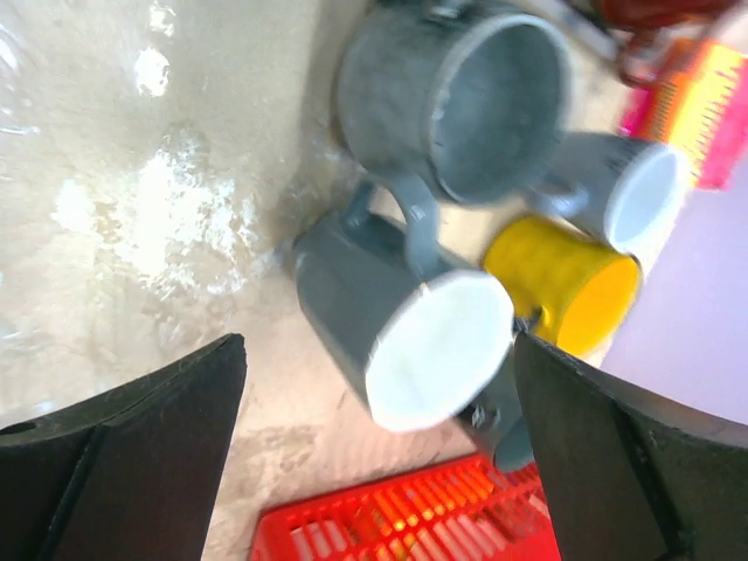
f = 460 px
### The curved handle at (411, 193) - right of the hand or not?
Yes.

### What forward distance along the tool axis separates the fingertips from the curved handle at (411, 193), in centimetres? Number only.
6.0

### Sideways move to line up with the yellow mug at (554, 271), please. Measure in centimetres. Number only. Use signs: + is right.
11.8

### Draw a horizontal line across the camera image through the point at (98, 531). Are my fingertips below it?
No.

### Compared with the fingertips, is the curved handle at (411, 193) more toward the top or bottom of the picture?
Top.

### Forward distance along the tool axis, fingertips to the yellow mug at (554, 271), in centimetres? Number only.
12.7

